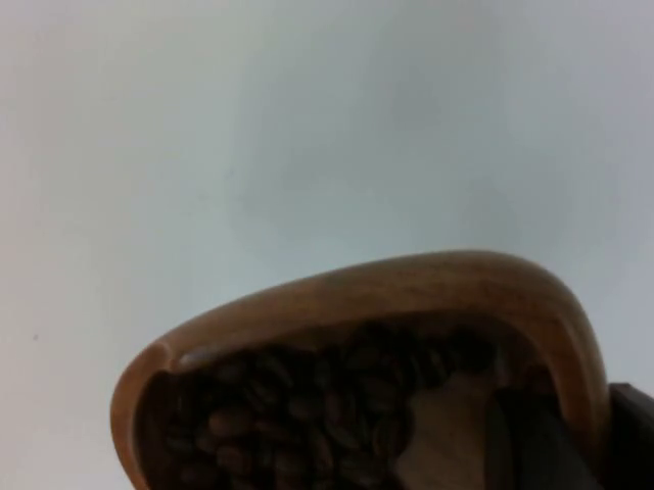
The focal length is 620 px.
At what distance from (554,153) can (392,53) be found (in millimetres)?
89

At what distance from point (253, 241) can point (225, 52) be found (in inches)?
3.62

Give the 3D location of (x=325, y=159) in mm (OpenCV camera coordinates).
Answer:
(0, -50, 301)

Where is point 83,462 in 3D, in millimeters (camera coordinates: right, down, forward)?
(-121, 100, 314)

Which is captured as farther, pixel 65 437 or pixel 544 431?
pixel 65 437

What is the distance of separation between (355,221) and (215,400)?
0.183 meters

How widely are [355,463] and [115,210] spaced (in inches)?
8.59

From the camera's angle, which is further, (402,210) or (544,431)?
(402,210)

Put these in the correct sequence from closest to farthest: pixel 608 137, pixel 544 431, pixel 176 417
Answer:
pixel 544 431, pixel 176 417, pixel 608 137

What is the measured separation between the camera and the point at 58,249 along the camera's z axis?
0.310 meters

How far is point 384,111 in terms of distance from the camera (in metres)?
0.298

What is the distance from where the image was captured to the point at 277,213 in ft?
0.995

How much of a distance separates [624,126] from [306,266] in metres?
0.163

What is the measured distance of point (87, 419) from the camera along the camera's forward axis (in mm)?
313

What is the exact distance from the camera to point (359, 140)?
29.9 cm

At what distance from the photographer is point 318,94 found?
30.0cm

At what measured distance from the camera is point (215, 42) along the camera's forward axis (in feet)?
0.989

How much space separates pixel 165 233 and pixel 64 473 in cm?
13.1

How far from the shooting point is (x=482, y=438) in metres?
0.128

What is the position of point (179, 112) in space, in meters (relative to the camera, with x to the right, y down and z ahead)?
(-0.071, -0.073, 0.304)

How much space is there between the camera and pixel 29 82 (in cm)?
30.8

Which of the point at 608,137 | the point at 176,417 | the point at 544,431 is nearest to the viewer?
the point at 544,431
